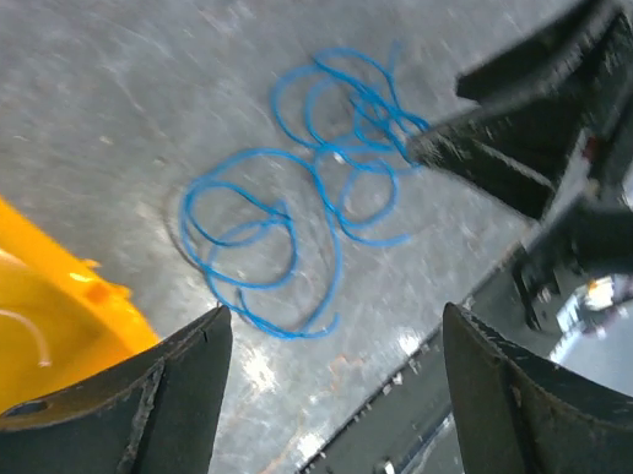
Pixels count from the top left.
Could you estimate how far the spot at pixel (119, 140) is from the camera? Round it. 24 cm
Could you estimate how far the spot at pixel (20, 399) is from the camera? Round it. 21 cm
Could you estimate how far the spot at pixel (438, 399) is from the camera? Round it. 35 cm
Could you estimate how far the spot at pixel (107, 7) is from the camera? Round it. 24 cm
